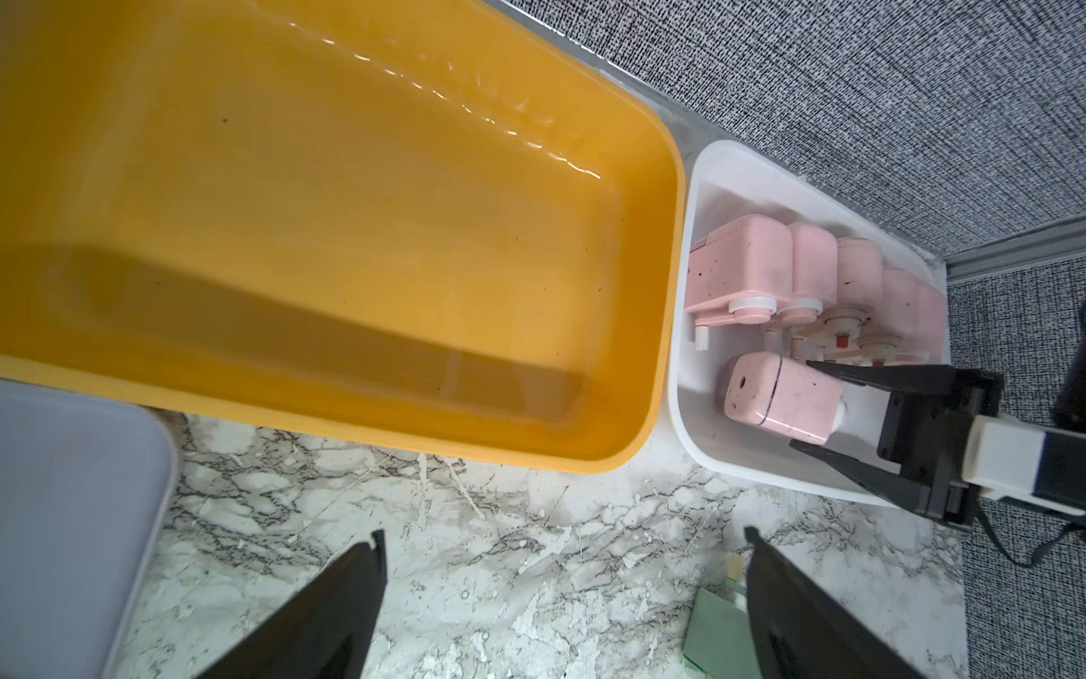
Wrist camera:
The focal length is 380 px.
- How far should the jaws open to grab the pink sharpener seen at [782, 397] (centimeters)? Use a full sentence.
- The real width of the pink sharpener seen at [782, 397] is roughly 5.5 cm.
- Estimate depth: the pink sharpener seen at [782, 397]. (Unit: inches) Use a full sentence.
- The pink sharpener seen at [782, 397] sits 11.8 in from the camera.
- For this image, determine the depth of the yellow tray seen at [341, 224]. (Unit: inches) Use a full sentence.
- The camera is separated from the yellow tray seen at [341, 224] by 9.7 in.
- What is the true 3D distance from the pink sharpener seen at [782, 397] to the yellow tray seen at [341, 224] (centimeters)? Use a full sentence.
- The distance separating the pink sharpener seen at [782, 397] and the yellow tray seen at [341, 224] is roughly 34.2 cm.
